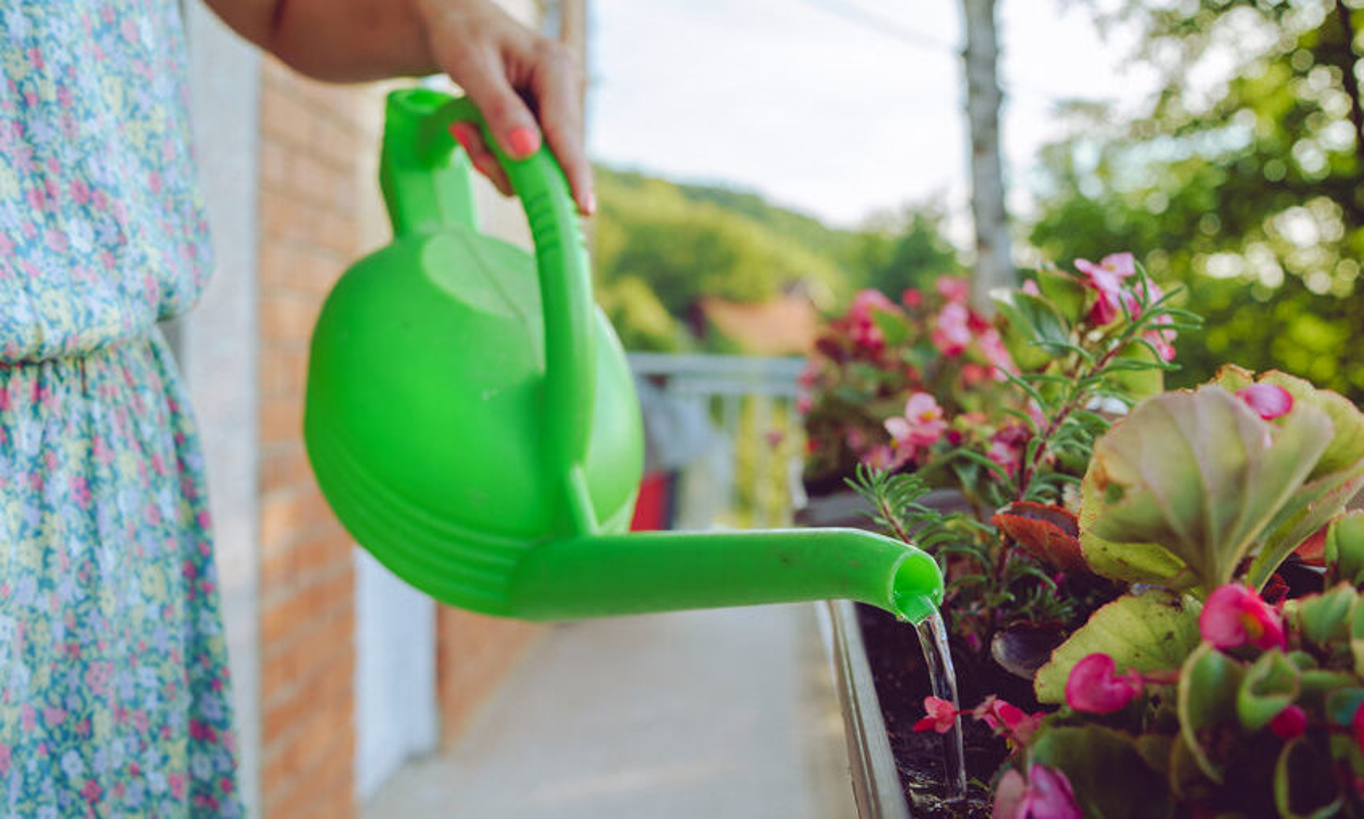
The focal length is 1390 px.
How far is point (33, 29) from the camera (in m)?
0.804
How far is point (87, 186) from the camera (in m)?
0.825
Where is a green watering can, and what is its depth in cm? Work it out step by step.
Position in the image: (521, 418)
Edges: (357, 263), (923, 616)
Apparent size = √((923 − 357)² + (616 − 263)²) = 667 px
Real size ≈ 38.7 cm
Distance = focal length × real size / apparent size = 1390 × 38.7 / 667 = 80.6 cm
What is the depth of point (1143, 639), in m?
0.540
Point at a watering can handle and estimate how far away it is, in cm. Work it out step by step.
Position in the image: (552, 257)
Edges: (423, 89), (594, 531)
Apparent size = √((594 − 423)² + (531 − 89)²) = 474 px
Real size ≈ 27.0 cm
Distance = focal length × real size / apparent size = 1390 × 27.0 / 474 = 79.2 cm
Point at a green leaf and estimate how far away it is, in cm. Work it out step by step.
Position in the image: (1200, 476)
Edges: (1093, 498), (1329, 440)
Apparent size = √((1329 − 1093)² + (498 − 440)²) = 243 px
Real size ≈ 9.0 cm
Distance = focal length × real size / apparent size = 1390 × 9.0 / 243 = 51.5 cm
